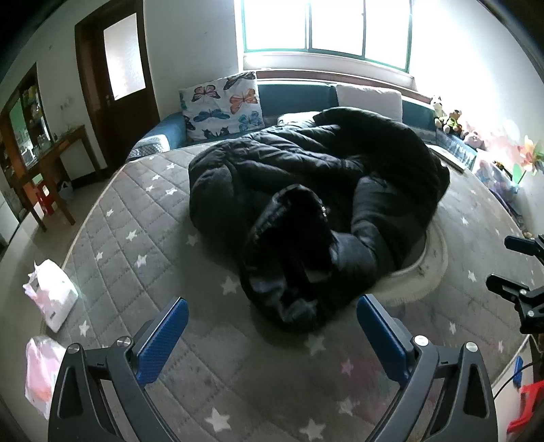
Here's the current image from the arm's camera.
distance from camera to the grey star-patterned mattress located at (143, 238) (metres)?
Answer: I'd say 0.31 metres.
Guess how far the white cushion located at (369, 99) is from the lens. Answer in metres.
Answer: It's 1.35 metres away.
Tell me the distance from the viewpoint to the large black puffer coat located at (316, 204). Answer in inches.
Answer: The large black puffer coat located at (316, 204) sits about 9 inches away.
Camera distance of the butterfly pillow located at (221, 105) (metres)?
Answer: About 1.35 metres.
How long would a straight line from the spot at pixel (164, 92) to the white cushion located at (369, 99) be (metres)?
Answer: My estimate is 1.82 metres.
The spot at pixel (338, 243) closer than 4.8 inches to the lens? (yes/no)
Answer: No
